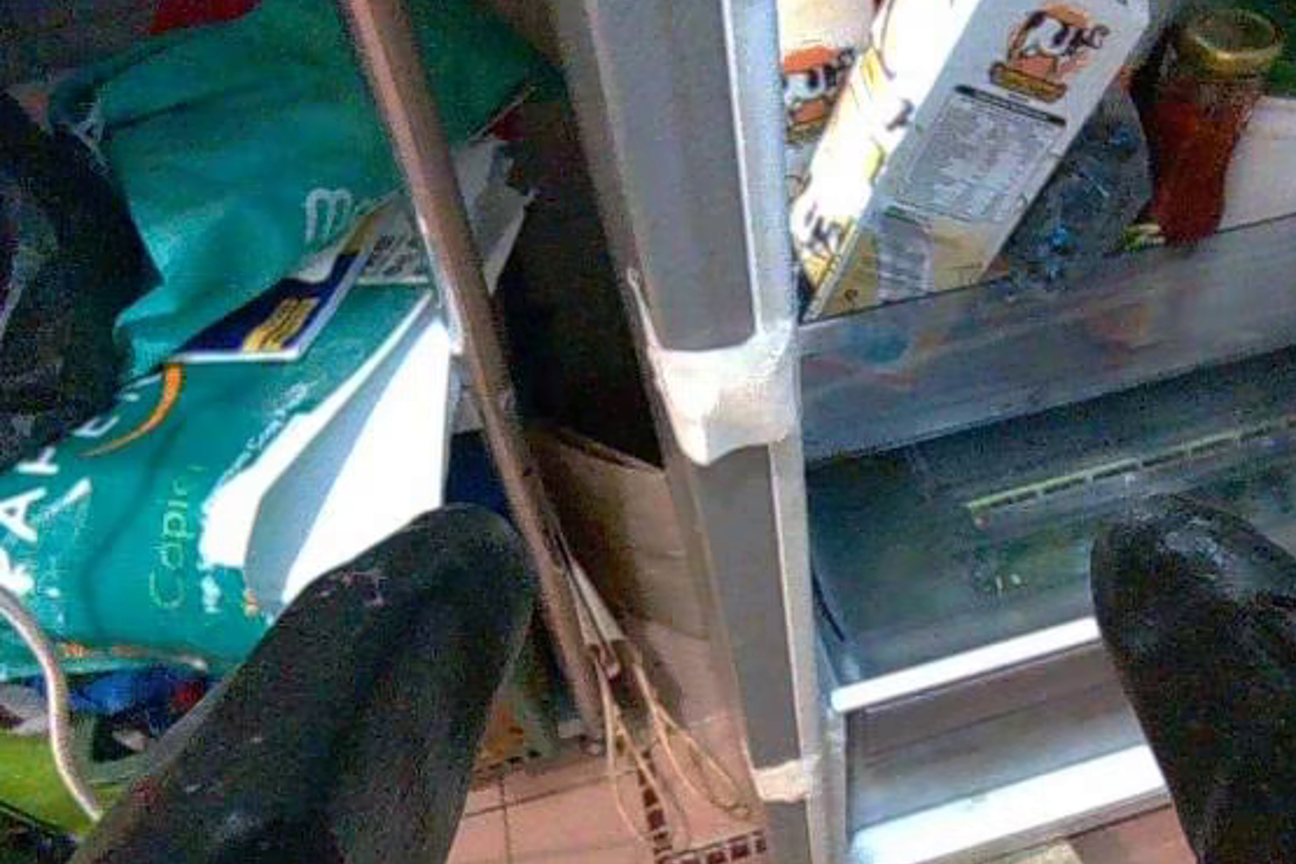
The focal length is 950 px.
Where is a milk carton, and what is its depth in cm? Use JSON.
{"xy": [988, 64], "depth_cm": 33.4}
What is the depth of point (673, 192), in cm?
19.0
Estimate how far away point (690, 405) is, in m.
0.23
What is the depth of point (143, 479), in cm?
39.5
